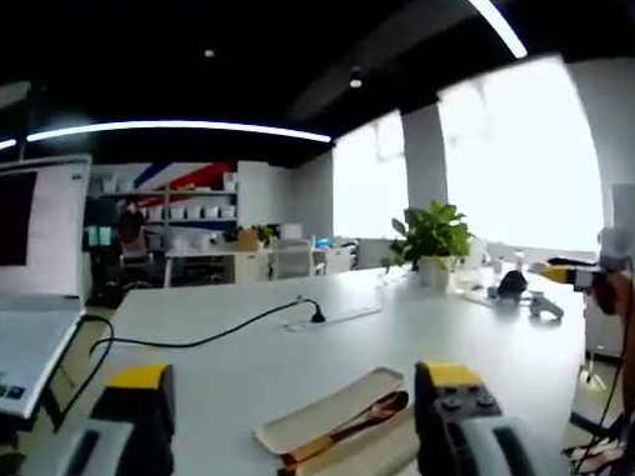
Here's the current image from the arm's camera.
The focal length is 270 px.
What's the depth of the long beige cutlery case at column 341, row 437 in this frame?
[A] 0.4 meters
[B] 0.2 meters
[B]

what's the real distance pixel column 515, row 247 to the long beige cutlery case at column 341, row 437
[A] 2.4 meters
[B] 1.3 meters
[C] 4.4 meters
[A]

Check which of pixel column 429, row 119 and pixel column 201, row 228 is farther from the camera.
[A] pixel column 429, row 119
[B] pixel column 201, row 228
[B]

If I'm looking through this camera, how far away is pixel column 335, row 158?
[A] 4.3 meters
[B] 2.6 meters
[A]

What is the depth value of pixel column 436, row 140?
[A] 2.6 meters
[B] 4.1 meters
[A]

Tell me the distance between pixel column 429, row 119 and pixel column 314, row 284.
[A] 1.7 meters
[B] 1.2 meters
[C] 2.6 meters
[C]

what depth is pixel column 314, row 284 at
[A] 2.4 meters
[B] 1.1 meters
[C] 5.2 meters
[B]

